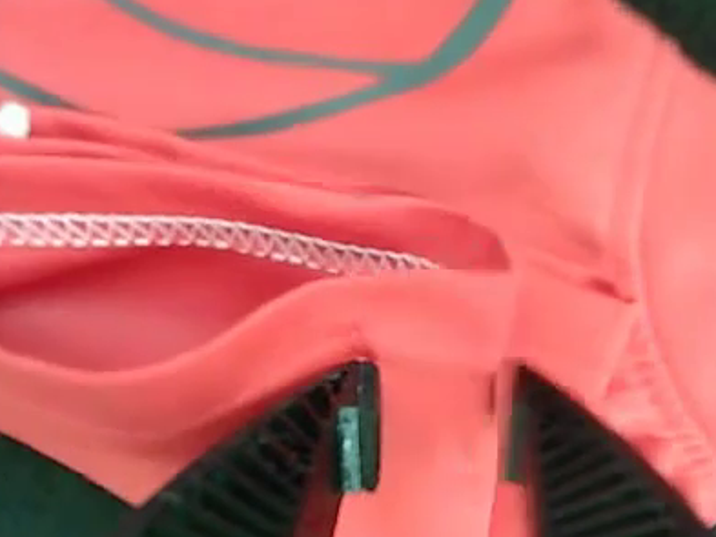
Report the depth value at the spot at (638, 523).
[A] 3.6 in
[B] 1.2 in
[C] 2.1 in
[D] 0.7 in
A
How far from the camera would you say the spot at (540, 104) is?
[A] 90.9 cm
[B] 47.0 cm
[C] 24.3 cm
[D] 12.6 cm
D
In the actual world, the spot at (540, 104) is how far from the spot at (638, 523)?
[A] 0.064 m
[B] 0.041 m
A
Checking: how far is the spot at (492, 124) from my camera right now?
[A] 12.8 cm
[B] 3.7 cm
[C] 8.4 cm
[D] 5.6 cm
A
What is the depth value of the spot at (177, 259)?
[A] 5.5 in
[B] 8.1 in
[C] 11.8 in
A
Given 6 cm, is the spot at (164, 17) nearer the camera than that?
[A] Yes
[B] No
B
